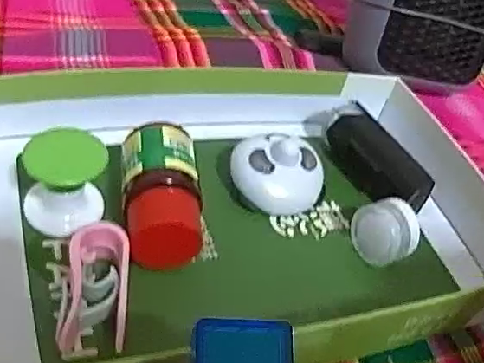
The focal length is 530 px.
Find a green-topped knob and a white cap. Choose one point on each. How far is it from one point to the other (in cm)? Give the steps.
Green-topped knob: pixel (62, 179), depth ≈ 18.4 cm
White cap: pixel (384, 231), depth ≈ 22.0 cm
Difference across the image ≈ 12.7 cm
Depth difference = 22.0 − 18.4 = 3.6 cm
Total distance = √(difference across the image² + depth difference²) = √(12.7² + 3.6²) = 13.2 cm
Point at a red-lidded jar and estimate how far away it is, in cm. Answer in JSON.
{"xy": [159, 197], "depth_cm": 19.0}
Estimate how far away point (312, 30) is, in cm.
38.7
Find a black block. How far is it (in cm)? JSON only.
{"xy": [378, 158], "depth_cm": 24.9}
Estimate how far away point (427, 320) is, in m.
0.193
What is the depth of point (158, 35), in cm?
32.6
